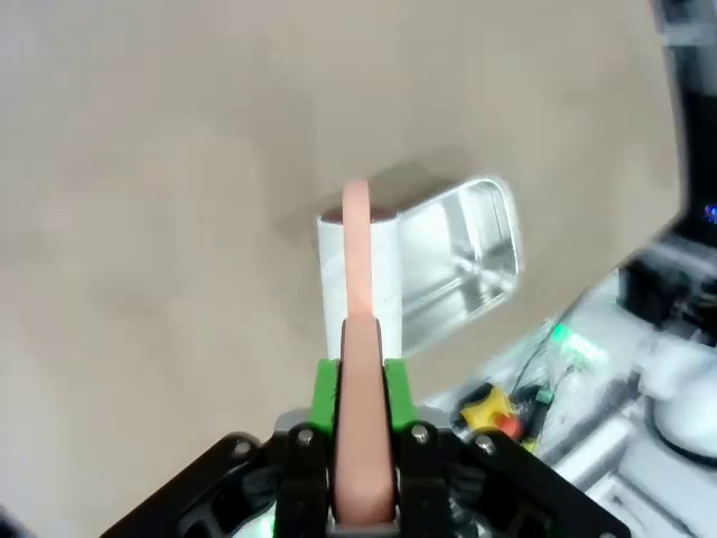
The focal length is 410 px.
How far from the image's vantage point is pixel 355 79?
337 millimetres

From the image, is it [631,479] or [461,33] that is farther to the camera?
[631,479]

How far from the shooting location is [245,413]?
1.286ft

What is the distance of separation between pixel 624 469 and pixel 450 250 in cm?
125.4

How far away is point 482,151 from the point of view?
15.96 inches

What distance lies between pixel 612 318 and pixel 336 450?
30.69 inches

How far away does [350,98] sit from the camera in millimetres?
341

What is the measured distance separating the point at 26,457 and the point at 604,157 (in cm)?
81.7

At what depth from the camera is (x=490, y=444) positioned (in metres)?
0.099

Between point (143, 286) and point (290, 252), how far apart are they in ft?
0.447

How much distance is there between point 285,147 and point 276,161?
15 mm

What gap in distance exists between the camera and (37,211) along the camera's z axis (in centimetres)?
26.8

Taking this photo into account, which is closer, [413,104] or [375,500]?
[375,500]

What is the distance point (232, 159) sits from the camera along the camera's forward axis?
0.322 metres

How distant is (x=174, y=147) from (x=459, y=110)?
0.274 m

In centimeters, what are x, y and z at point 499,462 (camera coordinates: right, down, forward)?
(3.6, 4.8, 9.3)

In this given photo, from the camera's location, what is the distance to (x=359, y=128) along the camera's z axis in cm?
35.2

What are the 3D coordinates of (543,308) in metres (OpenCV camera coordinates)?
(0.250, 0.045, 0.509)

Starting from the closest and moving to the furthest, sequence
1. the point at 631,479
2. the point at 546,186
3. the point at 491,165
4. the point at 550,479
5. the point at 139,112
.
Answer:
the point at 550,479, the point at 139,112, the point at 491,165, the point at 546,186, the point at 631,479

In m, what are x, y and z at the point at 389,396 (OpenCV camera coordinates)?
(0.010, 0.039, 0.126)

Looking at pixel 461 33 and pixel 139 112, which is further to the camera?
pixel 461 33

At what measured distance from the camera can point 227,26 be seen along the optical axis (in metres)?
0.284

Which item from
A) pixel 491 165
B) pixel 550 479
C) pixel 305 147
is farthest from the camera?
pixel 491 165
